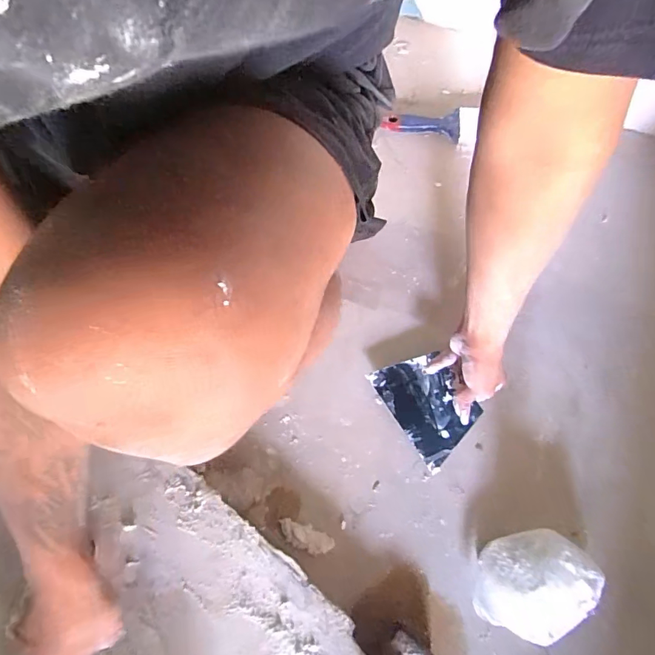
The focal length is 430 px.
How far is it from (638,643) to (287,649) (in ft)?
1.356

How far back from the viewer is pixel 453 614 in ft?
1.549

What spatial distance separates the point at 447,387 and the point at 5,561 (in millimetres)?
529

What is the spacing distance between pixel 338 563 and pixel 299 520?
0.064 m

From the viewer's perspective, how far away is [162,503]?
0.477m

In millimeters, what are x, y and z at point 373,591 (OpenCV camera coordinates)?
(51, 294, 475)

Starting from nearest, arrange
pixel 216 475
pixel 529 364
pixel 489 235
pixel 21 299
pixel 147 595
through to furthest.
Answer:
pixel 21 299 → pixel 489 235 → pixel 147 595 → pixel 216 475 → pixel 529 364

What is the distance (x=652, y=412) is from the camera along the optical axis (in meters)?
0.550

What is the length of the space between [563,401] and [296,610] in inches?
16.46

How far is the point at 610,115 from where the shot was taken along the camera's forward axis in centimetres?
23.4

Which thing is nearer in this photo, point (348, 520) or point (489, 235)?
point (489, 235)

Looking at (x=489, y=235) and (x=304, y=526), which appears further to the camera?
(x=304, y=526)

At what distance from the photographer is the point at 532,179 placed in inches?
11.29

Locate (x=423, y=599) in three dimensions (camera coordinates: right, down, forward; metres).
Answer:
(0.107, 0.304, 0.475)

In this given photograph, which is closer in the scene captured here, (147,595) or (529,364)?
(147,595)

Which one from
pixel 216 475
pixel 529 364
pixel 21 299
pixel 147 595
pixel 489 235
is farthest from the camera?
pixel 529 364

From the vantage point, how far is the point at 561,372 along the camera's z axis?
572 mm

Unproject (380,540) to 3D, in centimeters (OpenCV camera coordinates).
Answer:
(6.2, 25.0, 49.9)

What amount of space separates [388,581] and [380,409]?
0.630 ft

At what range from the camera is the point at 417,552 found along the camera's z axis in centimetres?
49.6

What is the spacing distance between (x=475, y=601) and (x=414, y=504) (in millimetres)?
114

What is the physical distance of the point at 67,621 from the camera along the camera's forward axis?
321mm

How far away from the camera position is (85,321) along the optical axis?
0.142 meters
